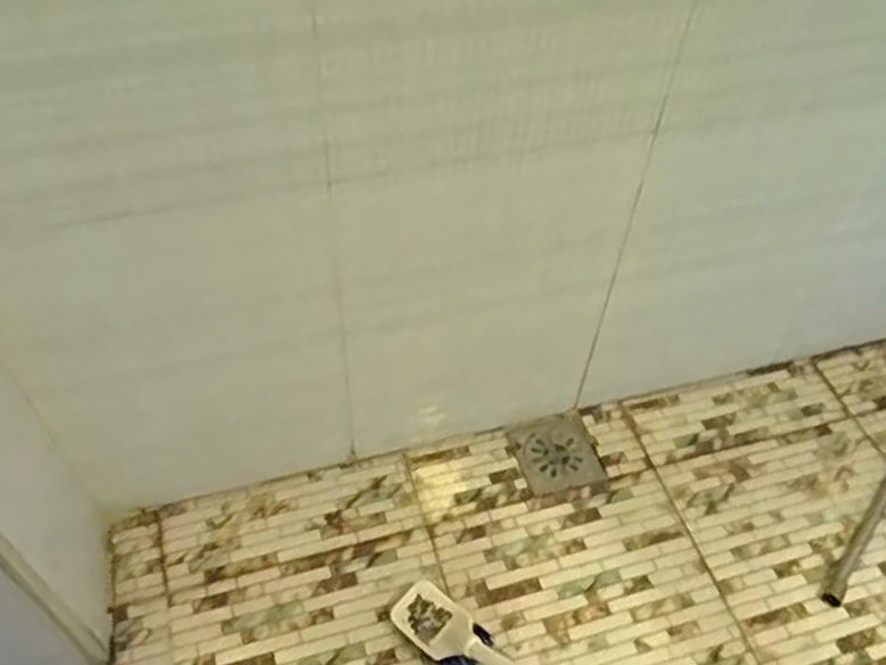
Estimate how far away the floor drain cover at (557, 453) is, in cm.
103.7
